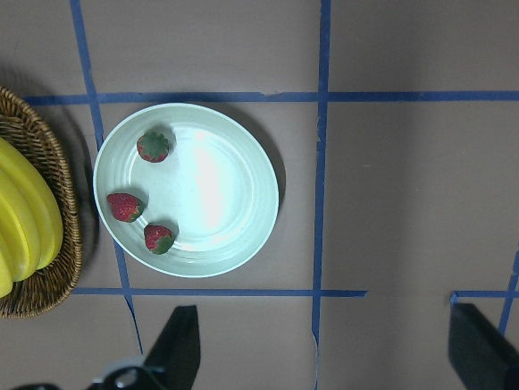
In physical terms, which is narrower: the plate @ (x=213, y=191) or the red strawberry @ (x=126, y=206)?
The red strawberry.
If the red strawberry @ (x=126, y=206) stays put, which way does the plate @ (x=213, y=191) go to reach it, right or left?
Left.
